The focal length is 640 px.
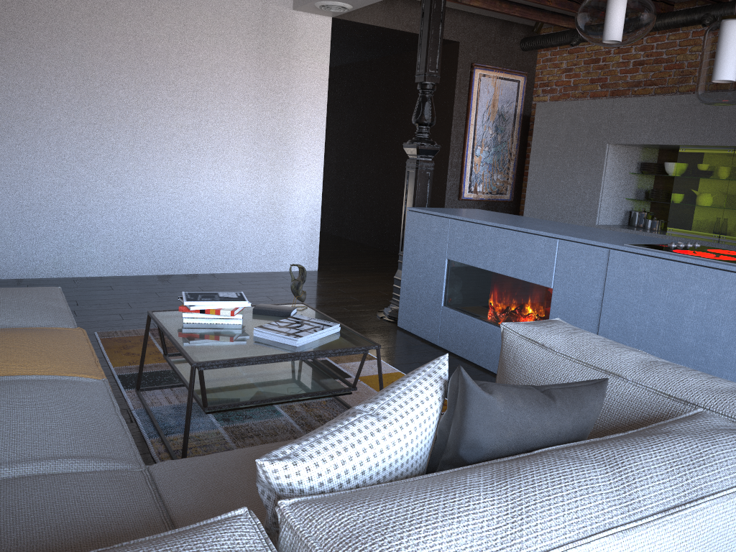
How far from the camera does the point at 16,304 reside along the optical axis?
9.39 feet

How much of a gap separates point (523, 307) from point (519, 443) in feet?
7.38

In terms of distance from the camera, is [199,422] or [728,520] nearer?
[728,520]

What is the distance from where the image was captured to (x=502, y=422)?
116 cm

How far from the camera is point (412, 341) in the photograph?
412cm

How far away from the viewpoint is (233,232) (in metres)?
5.92

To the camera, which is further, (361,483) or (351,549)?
(361,483)

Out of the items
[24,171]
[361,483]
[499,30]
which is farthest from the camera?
[499,30]

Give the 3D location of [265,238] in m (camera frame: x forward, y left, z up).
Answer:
(6.08, 0.98, 0.40)

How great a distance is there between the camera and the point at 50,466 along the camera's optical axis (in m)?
1.46

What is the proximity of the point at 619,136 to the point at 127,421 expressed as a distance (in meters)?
4.66

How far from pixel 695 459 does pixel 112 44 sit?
525cm

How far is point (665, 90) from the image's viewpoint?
5.90 meters

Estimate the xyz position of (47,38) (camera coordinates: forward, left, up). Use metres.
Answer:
(4.89, 2.45, 1.85)

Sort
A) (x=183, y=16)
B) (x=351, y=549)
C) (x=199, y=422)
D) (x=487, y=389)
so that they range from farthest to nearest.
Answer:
1. (x=183, y=16)
2. (x=199, y=422)
3. (x=487, y=389)
4. (x=351, y=549)

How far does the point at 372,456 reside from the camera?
105cm

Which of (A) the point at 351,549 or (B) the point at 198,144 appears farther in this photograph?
(B) the point at 198,144

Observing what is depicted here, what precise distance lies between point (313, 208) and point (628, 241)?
12.2 ft

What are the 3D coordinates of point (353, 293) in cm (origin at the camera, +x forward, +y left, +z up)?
(545, 12, -12)

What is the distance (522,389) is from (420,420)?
0.75 feet

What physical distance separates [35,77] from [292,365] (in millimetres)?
3565

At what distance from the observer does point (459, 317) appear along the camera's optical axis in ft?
12.5

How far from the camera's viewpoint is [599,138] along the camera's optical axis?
570 centimetres
